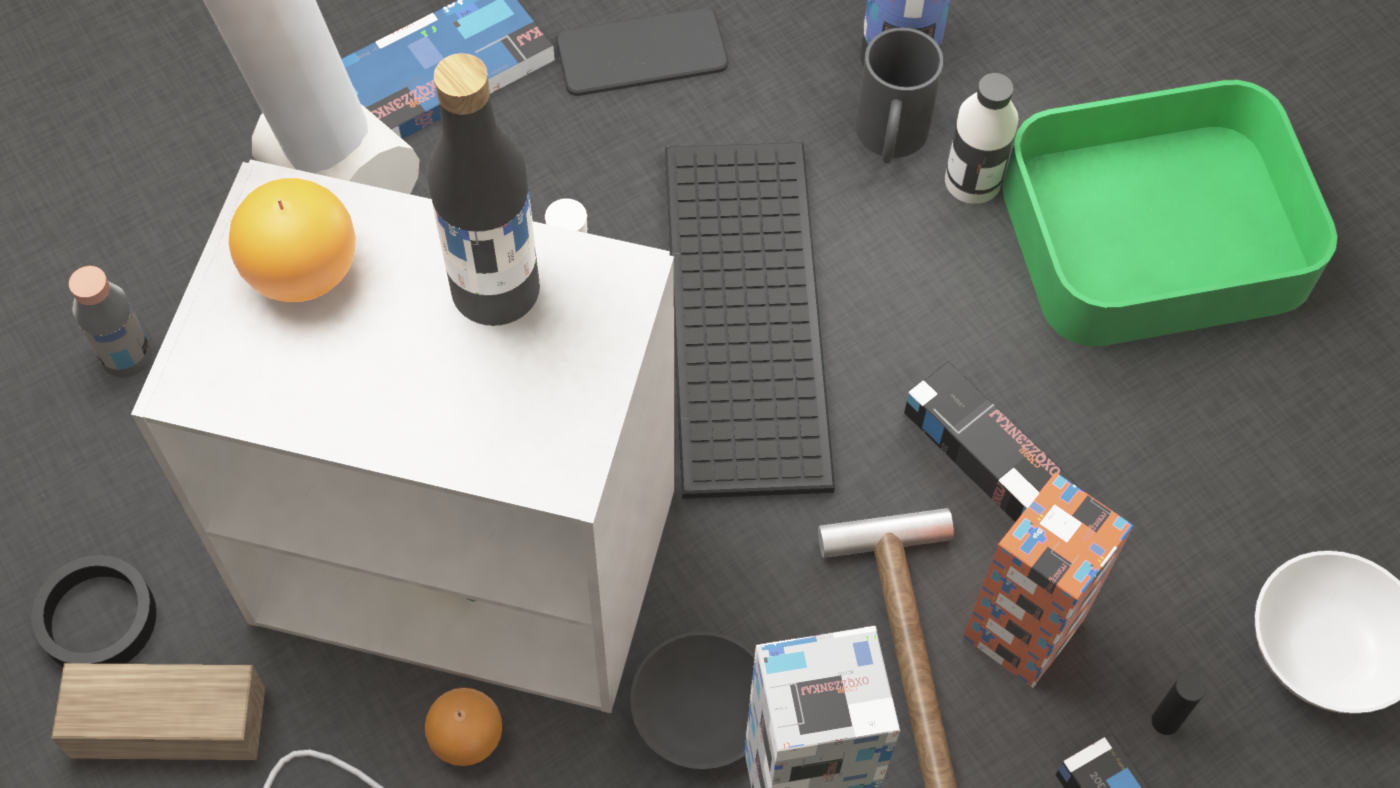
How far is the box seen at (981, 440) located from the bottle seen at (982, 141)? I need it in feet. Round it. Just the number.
1
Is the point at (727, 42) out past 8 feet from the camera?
No
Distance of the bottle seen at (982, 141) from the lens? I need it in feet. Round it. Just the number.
5
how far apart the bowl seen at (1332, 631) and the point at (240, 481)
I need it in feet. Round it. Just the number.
3
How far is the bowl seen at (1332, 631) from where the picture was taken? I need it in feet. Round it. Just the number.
5
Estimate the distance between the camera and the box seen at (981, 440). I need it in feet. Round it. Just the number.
5
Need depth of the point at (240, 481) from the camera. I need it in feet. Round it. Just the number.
5
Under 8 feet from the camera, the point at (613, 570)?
Yes
